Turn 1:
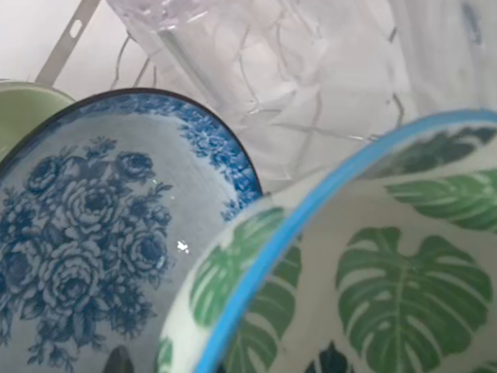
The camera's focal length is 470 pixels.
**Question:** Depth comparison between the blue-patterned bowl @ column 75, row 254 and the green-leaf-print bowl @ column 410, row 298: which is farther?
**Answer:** blue-patterned bowl

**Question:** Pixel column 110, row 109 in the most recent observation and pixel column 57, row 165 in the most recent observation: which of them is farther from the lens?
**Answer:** pixel column 57, row 165 in the most recent observation

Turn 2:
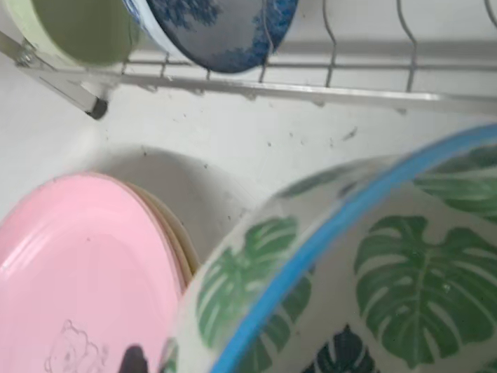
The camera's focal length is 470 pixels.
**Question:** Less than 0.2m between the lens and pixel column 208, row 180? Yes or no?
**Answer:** no

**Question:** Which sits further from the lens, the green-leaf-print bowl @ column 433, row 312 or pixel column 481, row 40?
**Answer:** pixel column 481, row 40

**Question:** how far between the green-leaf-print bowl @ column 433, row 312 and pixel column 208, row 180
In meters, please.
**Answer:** 0.17

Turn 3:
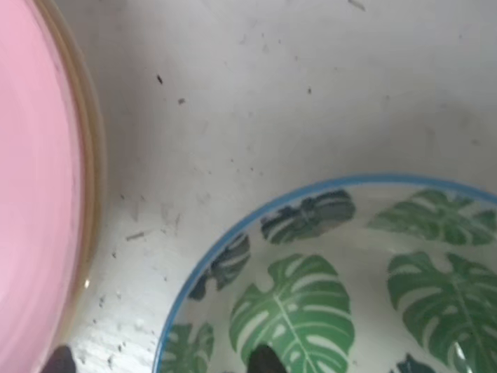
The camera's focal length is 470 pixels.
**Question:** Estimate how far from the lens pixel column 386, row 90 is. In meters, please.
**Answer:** 0.18

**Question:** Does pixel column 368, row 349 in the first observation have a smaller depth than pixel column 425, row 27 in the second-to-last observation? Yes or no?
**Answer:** yes

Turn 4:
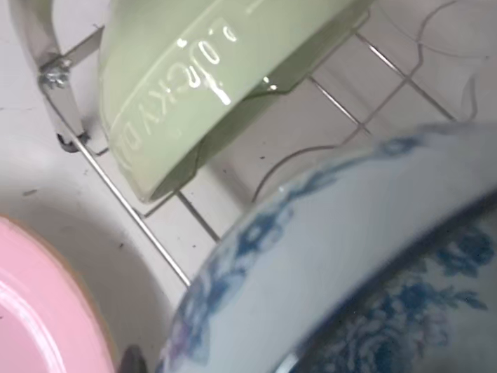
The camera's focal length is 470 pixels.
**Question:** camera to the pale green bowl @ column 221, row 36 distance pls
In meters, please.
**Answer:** 0.13

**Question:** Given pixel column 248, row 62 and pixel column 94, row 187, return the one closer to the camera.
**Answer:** pixel column 248, row 62

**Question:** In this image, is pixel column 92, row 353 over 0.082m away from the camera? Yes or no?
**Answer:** yes

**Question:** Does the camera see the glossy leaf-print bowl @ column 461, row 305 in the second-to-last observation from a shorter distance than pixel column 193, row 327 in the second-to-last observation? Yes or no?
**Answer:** no

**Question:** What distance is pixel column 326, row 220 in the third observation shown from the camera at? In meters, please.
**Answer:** 0.15

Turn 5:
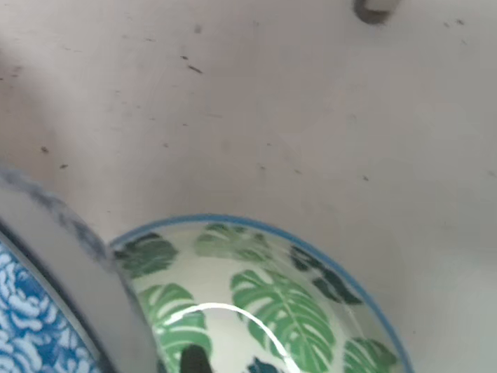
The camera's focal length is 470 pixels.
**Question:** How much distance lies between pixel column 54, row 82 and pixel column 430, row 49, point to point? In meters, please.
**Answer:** 0.17

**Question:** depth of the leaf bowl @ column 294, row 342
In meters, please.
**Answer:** 0.15

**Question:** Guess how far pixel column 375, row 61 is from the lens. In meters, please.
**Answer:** 0.21

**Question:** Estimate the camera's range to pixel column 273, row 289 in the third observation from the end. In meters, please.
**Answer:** 0.17

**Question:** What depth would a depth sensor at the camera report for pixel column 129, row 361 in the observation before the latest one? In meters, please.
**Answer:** 0.09

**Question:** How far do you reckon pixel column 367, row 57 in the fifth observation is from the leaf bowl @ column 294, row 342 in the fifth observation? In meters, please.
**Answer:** 0.12

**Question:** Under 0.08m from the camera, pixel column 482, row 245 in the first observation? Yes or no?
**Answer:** no

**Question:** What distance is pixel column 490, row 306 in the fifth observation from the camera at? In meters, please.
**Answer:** 0.21

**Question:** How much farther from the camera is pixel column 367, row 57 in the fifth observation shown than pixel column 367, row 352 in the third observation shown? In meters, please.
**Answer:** 0.03

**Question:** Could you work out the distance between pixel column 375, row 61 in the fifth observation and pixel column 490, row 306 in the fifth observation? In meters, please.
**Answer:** 0.10

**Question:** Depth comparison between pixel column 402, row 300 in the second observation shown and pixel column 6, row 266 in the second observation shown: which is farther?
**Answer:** pixel column 6, row 266 in the second observation shown

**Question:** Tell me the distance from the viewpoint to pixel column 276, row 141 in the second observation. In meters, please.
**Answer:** 0.28

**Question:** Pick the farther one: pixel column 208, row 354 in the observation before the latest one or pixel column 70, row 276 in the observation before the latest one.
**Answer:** pixel column 70, row 276 in the observation before the latest one

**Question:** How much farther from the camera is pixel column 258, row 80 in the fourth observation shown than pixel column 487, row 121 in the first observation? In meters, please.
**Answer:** 0.03

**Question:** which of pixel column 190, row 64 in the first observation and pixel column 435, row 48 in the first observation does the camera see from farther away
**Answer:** pixel column 190, row 64 in the first observation

